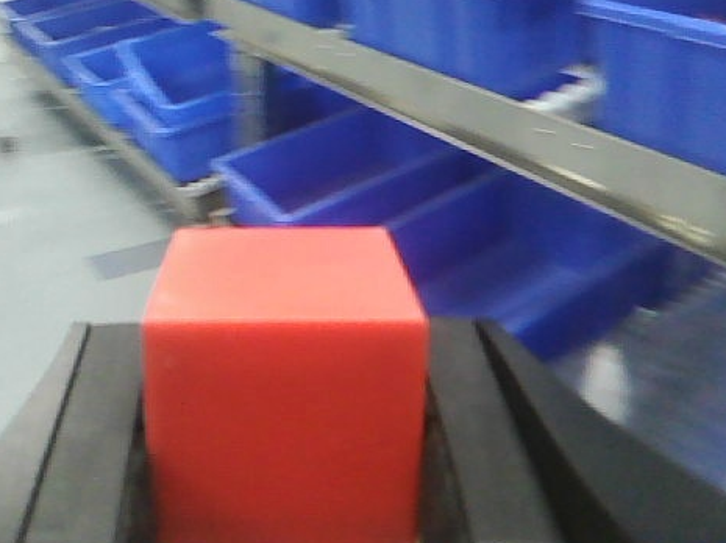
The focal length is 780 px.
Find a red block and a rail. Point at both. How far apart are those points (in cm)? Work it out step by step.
Red block: pixel (284, 393), depth ≈ 9.3 cm
Rail: pixel (469, 120), depth ≈ 108.2 cm
Offset in the image plane ≈ 27.3 cm
Depth offset = 108.2 - 9.3 = 98.9 cm
Straight-line distance = sqrt(offset in the image plane^2 + depth offset^2) = sqrt(27.3^2 + 98.9^2) = 102.6 cm
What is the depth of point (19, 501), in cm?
7.9
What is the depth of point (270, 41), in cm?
148.0
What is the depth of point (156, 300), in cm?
9.4
